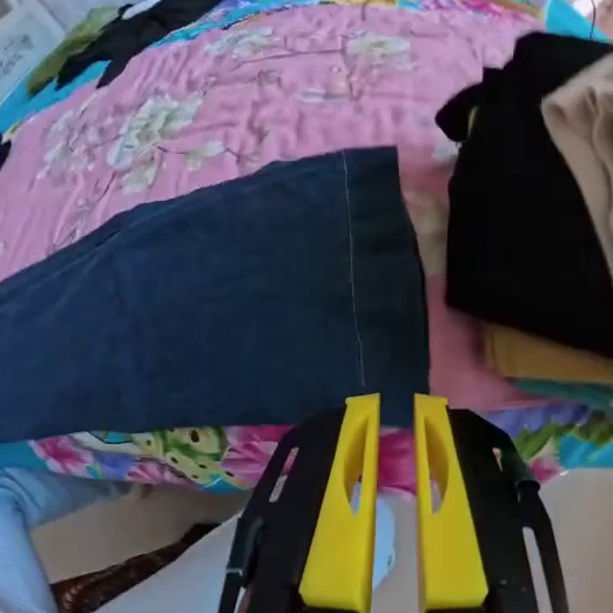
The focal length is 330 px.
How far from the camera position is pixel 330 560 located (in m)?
0.054

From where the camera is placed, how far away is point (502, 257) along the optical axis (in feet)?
0.623

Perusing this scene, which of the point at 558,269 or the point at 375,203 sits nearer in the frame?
the point at 558,269

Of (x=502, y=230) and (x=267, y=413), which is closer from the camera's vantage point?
(x=502, y=230)

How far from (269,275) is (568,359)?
244mm

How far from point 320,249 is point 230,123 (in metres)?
0.267

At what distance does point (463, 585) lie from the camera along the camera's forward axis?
0.042 meters

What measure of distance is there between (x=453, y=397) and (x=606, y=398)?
4.73 inches

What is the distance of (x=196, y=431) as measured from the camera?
292 millimetres

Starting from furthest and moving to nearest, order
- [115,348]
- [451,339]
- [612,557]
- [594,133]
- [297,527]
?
[612,557] > [115,348] > [451,339] > [594,133] > [297,527]

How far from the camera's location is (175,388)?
0.291 m

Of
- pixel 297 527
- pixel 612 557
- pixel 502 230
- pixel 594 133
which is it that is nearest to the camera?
pixel 297 527

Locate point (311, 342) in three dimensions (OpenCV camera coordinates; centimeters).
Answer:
(0.4, 2.8, 26.8)

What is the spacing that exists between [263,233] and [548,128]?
0.782ft

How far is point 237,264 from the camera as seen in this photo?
12.12 inches

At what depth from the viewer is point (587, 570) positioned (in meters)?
0.427

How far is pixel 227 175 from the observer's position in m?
0.372

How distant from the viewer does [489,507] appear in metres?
0.057

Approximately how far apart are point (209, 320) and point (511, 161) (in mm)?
262

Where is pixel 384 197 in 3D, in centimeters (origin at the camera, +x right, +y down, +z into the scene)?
(6.6, -10.0, 29.4)

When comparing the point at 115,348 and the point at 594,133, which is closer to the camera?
the point at 594,133

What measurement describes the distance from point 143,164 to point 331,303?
36.1cm

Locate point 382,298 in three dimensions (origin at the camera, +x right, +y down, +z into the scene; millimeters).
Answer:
(60, -7, 262)
